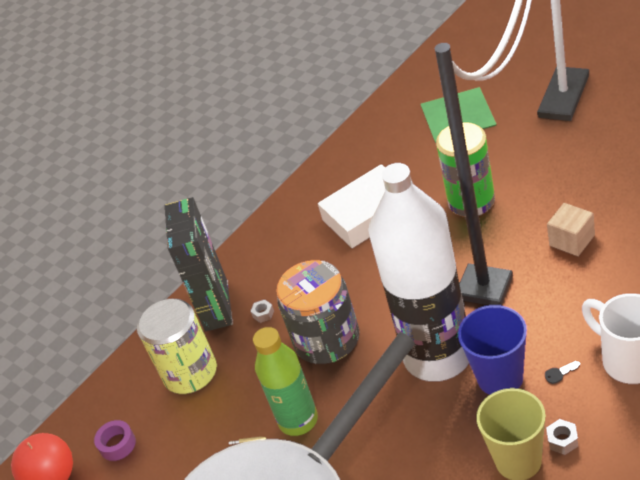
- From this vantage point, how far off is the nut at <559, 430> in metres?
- 1.33 m
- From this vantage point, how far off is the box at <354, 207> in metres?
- 1.62 m
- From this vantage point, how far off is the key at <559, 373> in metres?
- 1.39 m
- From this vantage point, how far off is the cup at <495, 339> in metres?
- 1.41 m
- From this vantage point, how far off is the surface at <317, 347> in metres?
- 1.46 m
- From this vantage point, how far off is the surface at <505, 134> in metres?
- 1.71 m
